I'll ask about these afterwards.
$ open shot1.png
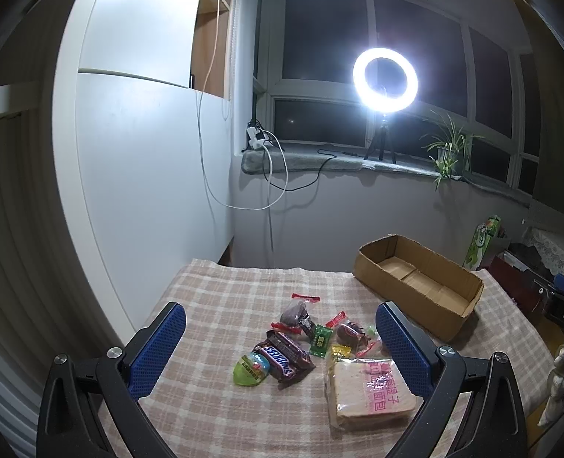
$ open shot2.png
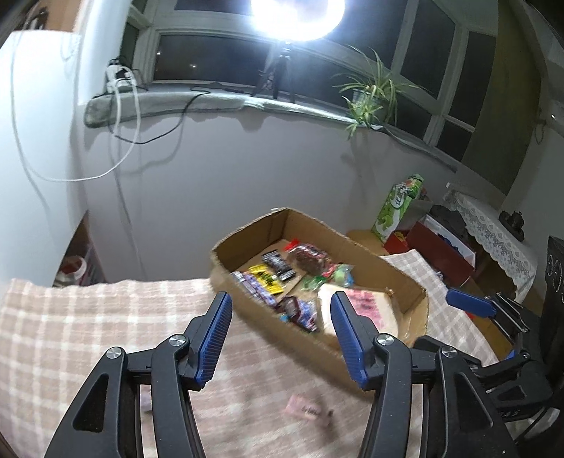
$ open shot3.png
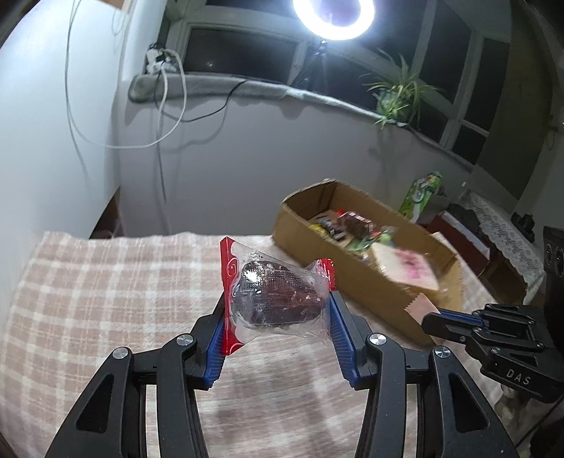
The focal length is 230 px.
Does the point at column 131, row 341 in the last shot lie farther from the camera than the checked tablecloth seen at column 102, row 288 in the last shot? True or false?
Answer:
false
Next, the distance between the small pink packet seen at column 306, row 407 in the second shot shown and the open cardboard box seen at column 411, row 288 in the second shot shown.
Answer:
approximately 216 mm
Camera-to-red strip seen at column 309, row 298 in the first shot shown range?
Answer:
approximately 350 mm
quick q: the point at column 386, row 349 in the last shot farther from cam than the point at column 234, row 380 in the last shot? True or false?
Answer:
false
